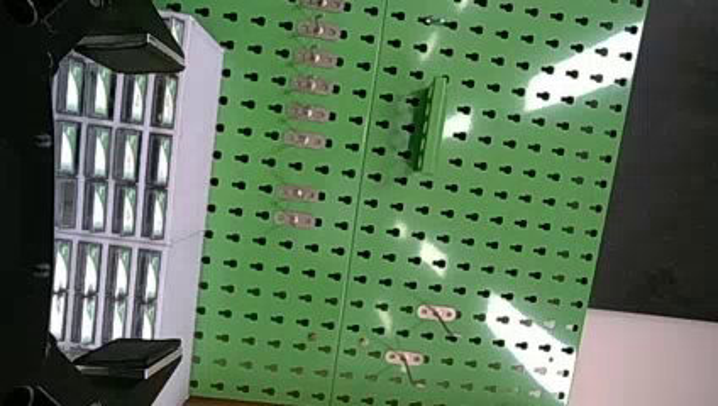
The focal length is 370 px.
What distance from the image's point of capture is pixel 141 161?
58.3cm

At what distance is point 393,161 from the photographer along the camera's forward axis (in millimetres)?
794

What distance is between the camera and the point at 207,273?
79.8 cm

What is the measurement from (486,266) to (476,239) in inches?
2.73

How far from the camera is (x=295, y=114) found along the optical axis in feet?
2.538

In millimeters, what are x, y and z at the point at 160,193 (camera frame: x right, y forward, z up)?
(-330, 598, 21)

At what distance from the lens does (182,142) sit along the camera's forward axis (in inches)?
23.72

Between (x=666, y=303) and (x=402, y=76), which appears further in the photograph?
(x=666, y=303)

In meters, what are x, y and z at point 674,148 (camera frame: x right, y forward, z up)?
(0.800, 0.920, 0.149)

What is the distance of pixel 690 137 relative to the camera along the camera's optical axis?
92.0cm

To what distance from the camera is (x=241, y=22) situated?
2.467 feet

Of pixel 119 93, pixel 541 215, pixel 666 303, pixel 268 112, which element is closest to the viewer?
pixel 119 93

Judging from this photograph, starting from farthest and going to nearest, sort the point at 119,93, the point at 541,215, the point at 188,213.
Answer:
the point at 541,215, the point at 188,213, the point at 119,93

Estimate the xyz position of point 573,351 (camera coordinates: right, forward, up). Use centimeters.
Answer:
(50.6, 86.2, -34.5)

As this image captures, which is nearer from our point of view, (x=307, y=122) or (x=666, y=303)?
(x=307, y=122)

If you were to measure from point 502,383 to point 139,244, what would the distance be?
825 millimetres

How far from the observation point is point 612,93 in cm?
80.5

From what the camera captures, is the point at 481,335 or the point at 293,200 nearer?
the point at 293,200

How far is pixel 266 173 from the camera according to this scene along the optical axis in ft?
2.569

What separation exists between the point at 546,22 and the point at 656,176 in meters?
0.501

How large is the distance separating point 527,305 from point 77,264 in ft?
2.940

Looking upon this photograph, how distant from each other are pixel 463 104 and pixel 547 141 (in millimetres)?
210

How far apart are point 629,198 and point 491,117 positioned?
1.492 ft
